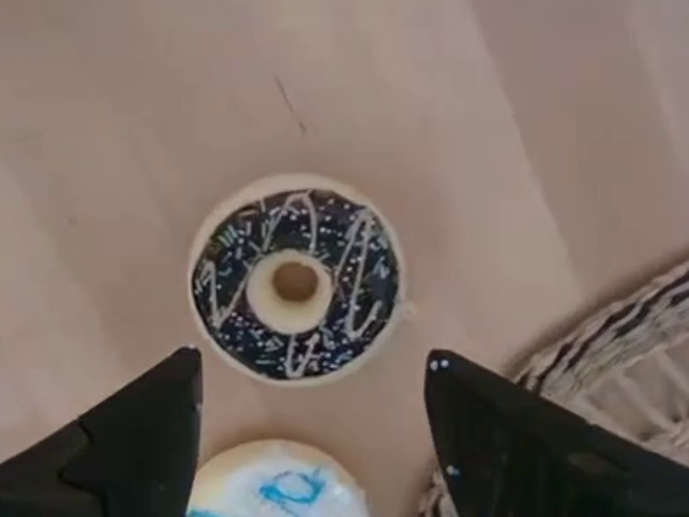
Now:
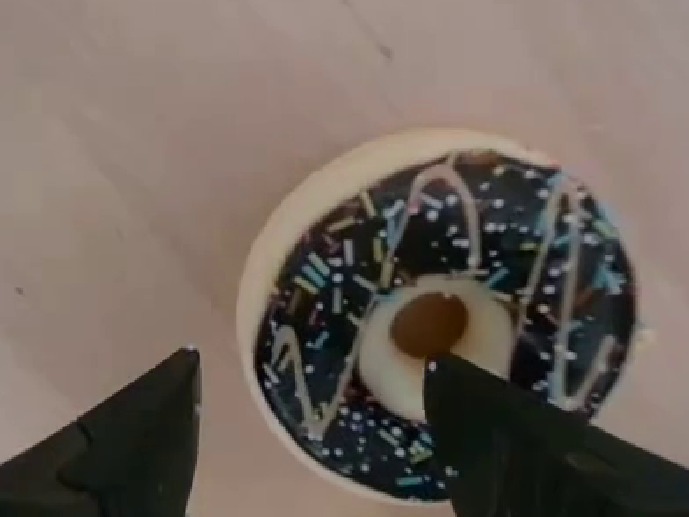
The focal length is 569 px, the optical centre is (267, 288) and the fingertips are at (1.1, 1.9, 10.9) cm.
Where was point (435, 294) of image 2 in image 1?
[297, 261]
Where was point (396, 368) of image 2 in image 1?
[265, 295]
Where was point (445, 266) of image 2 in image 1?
[298, 246]
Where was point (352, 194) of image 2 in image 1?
[257, 199]
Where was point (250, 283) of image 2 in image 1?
[199, 238]
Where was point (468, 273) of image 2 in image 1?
[309, 252]
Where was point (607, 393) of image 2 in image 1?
[377, 333]
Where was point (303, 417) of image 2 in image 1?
[211, 313]
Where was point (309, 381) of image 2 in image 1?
[218, 293]
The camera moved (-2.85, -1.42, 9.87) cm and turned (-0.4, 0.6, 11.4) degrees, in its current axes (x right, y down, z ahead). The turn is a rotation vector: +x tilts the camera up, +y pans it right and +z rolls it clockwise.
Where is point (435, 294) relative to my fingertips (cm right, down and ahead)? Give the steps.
In image 1: (297, 261)
Lens distortion: small
Corrected for the turn = (297, 261) rotated by (0.4, -0.6, -11.4) degrees = (285, 252)
Shift in x = 285 - 435 = -150 px
Pixels from centre = 285 - 267 = 18 px
Depth = (focal length * move right - pixels from centre * move ahead) / shift = (569 * (-2.85) - 18 * 9.87) / (-150) = (-1621.65 - 177.66) / (-150) = -1799.31 / (-150) = 12.0 cm
Right of the camera = (x - centre x) * depth / focal length = (435 - 267) * 12.0 / 569 = 3.5 cm
Down from the camera = (y - centre y) * depth / focal length = (294 - 288) * 12.0 / 569 = 0.1 cm
Offset = (right, down, depth) - fingertips = (3.5, 0.1, 12.0) - (1.1, 1.9, 10.9) = (2.4, -1.8, 1.1) cm
Between the fingers? no
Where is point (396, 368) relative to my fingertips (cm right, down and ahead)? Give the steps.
In image 1: (265, 295)
Lens distortion: small
Corrected for the turn = (265, 295) rotated by (0.4, -0.6, -11.4) degrees = (260, 292)
Shift in x = 260 - 396 = -136 px
Pixels from centre = 260 - 267 = -7 px
Depth = (focal length * move right - pixels from centre * move ahead) / shift = (569 * (-2.85) - (-7) * 9.87) / (-136) = (-1621.65 - (-69.09)) / (-136) = -1552.56 / (-136) = 11.4 cm
Right of the camera = (x - centre x) * depth / focal length = (396 - 267) * 11.4 / 569 = 2.6 cm
Down from the camera = (y - centre y) * depth / focal length = (368 - 288) * 11.4 / 569 = 1.6 cm
Offset = (right, down, depth) - fingertips = (2.6, 1.6, 11.4) - (1.1, 1.9, 10.9) = (1.5, -0.3, 0.5) cm
Between the fingers? maybe
